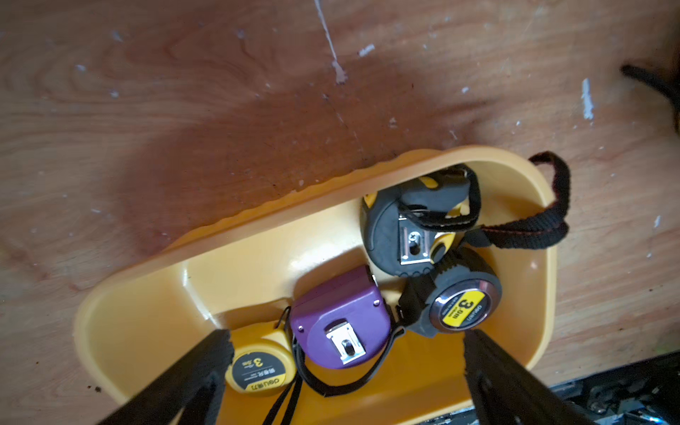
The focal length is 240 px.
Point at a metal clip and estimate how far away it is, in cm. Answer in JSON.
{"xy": [341, 334], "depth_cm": 17.2}
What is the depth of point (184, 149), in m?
0.15
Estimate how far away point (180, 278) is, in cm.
17.7
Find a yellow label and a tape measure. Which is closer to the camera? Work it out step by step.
Yellow label: at (473, 297), depth ≈ 16.1 cm
Tape measure: at (260, 370), depth ≈ 18.3 cm
Compare the depths: 16.1 < 18.3
Answer: yellow label
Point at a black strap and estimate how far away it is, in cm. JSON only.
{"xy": [537, 232], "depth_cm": 11.8}
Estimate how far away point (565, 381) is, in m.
0.28
